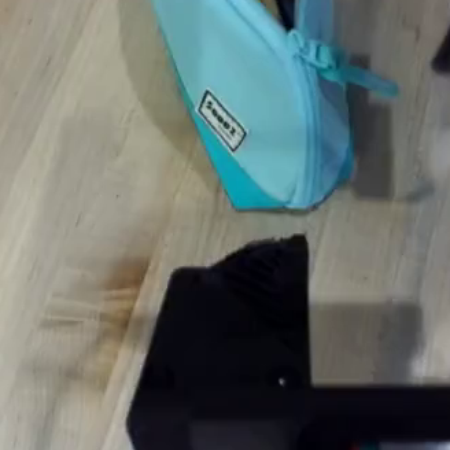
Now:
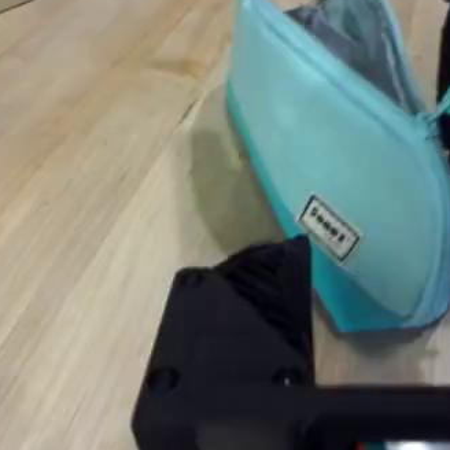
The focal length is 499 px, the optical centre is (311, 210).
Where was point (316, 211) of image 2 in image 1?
[210, 105]
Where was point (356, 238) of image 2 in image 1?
[243, 133]
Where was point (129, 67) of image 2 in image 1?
out of view
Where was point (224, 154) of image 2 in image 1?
[145, 27]
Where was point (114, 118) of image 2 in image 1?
out of view
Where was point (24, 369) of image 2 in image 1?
out of view
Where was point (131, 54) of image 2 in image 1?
out of view
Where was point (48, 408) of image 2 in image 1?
[12, 267]
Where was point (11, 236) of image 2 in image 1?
out of view
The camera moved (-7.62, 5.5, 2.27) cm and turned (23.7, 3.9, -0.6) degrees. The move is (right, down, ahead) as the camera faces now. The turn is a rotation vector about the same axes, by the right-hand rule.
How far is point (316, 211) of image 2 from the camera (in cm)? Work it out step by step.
In image 1: (210, 105)
Lens distortion: small
Without the rotation = (210, 105) rotated by (-23.7, -3.9, 0.6) degrees = (174, 313)
Disparity in x = 174 - 316 = -142 px
Pixels from centre = 174 - 311 = -137 px
Depth = (focal length * move right - pixels from centre * move ahead) / disparity = (499 * (-7.62) - (-137) * 2.27) / (-142) = (-3802.38 - (-310.99)) / (-142) = -3491.39 / (-142) = 24.6 cm
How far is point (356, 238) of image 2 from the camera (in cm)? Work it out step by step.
In image 1: (243, 133)
Lens distortion: small
Without the rotation = (243, 133) rotated by (-23.7, -3.9, 0.6) degrees = (205, 343)
Disparity in x = 205 - 356 = -151 px
Pixels from centre = 205 - 311 = -106 px
Depth = (focal length * move right - pixels from centre * move ahead) / disparity = (499 * (-7.62) - (-106) * 2.27) / (-151) = (-3802.38 - (-240.62)) / (-151) = -3561.76 / (-151) = 23.6 cm
